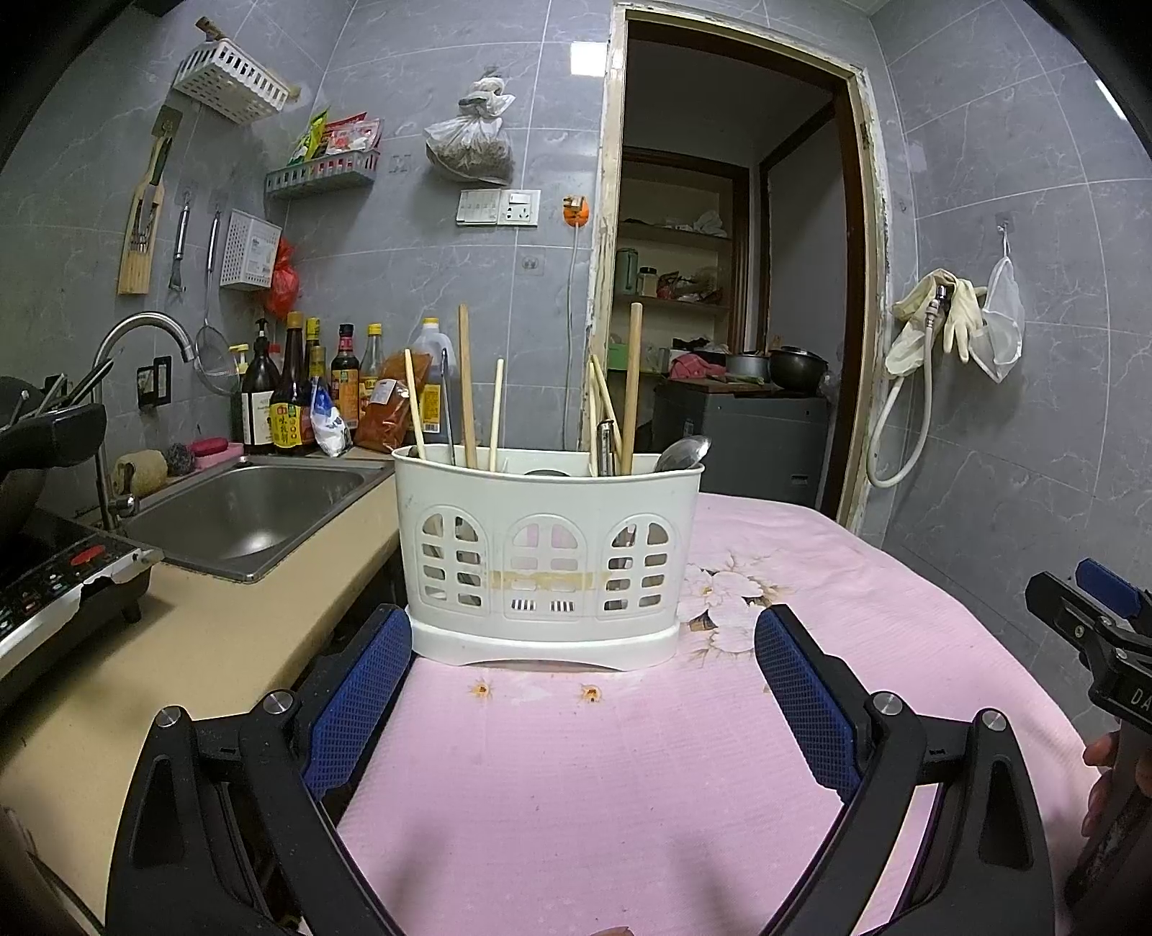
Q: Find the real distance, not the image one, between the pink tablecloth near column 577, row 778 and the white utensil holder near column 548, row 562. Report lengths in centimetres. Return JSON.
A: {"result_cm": 11.6}
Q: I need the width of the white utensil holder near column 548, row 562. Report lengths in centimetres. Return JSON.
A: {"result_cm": 17.1}
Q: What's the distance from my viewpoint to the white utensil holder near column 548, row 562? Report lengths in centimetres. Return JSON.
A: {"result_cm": 23.8}
